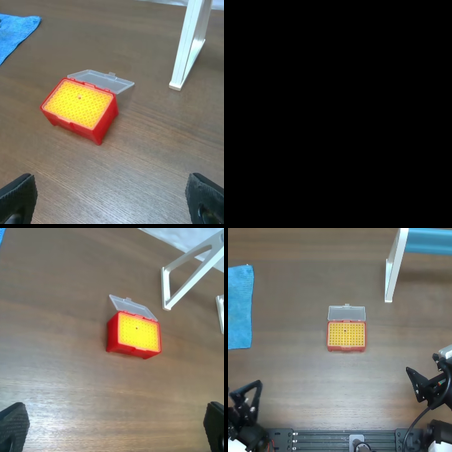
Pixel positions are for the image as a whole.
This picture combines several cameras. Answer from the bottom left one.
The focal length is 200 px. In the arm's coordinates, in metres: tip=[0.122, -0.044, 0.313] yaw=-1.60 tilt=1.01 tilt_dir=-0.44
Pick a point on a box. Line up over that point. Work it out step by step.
Box: at (134, 335)
Spot straight below the gripper: (21, 422)
Gap right in the picture ≈ 0.199 m
Gap up in the picture ≈ 0.199 m
Picture right, in the arm's axes = (cos(yaw), sin(yaw)) = (cos(-1.60), sin(-1.60)) = (-0.029, -1.000)
Picture up, in the arm's axes = (-sin(yaw), cos(yaw)) = (1.000, -0.029)
Move = gap right · picture right + gap up · picture up = 0.199 · (-0.029, -1.000) + 0.199 · (1.000, -0.029) = (0.193, -0.205) m
New position = tip + move = (0.122, -0.044) + (0.193, -0.205) = (0.315, -0.249) m
Distance to move = √(0.193² + (-0.205)²) = 0.282 m
Already lined up (within 0.02 m)? 0.282 ≥ 0.02, so no
